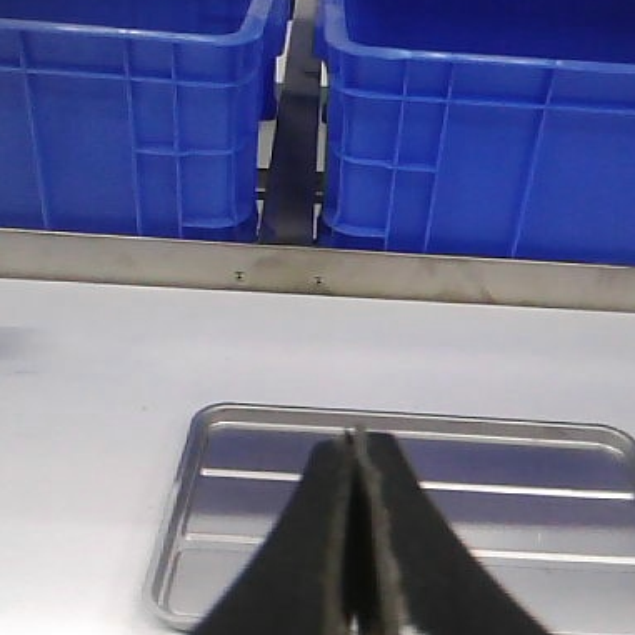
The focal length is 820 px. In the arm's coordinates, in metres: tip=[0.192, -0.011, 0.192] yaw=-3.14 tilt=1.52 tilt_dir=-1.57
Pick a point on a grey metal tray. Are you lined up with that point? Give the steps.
Grey metal tray: pixel (562, 509)
Going straight down, the gripper lands: below the picture
Offset right in the picture ≈ 0.108 m
Offset up in the picture ≈ 0.228 m
Picture right, in the arm's axes = (cos(yaw), sin(yaw)) = (cos(-3.14), sin(-3.14)) = (-1.000, -0.002)
Picture up, in the arm's axes = (-sin(yaw), cos(yaw)) = (0.002, -1.000)
Move = offset right * picture right + offset up * picture up = 0.108 * (-1.000, -0.002) + 0.228 * (0.002, -1.000) = (-0.108, -0.228) m
Target = tip + move = (0.192, -0.011) + (-0.108, -0.228) = (0.084, -0.239) m
Length of the move = sqrt((-0.108)^2 + (-0.228)^2) = 0.252 m
Lined up (within 0.02 m)? 0.252 >= 0.02, so no
